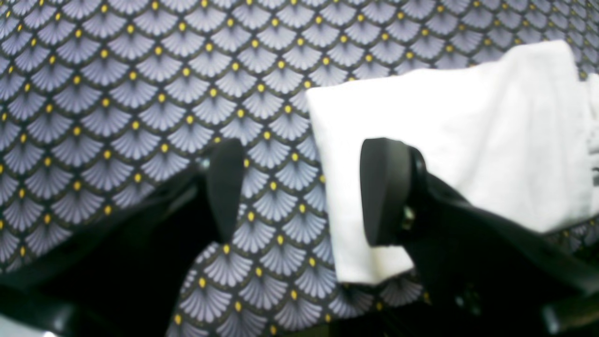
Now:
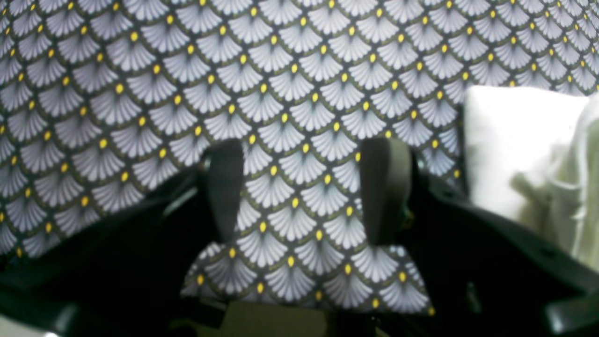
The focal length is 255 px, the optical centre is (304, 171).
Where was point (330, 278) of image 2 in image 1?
[221, 321]
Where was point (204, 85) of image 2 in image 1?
[44, 173]
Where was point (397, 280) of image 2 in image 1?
[288, 299]
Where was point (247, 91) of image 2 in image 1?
[92, 164]
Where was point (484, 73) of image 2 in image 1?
[323, 77]
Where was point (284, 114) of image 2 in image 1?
[136, 175]
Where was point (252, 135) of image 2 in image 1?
[108, 207]
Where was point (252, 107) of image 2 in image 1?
[101, 179]
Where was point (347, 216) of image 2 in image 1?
[225, 255]
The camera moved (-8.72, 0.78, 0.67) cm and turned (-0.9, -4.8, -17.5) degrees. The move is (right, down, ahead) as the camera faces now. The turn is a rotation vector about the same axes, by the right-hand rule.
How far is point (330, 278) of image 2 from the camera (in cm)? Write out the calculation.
In image 1: (221, 321)
Lens distortion: small
Without the rotation = (221, 321) rotated by (0.9, 4.8, 17.5) degrees = (206, 284)
Disparity in x = 206 - 330 = -124 px
Pixels from centre = 206 - 304 = -98 px
Depth = (focal length × move right - pixels from centre × move ahead) / disparity = (255 × (-8.72) - (-98) × 0.67) / (-124) = (-2223.6 - (-65.66)) / (-124) = -2157.94 / (-124) = 17.4 cm
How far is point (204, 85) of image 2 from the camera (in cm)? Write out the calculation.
In image 1: (44, 173)
Lens distortion: small
Without the rotation = (44, 173) rotated by (0.9, 4.8, 17.5) degrees = (94, 100)
Disparity in x = 94 - 204 = -110 px
Pixels from centre = 94 - 304 = -210 px
Depth = (focal length × move right - pixels from centre × move ahead) / disparity = (255 × (-8.72) - (-210) × 0.67) / (-110) = (-2223.6 - (-140.7)) / (-110) = -2082.9 / (-110) = 18.9 cm
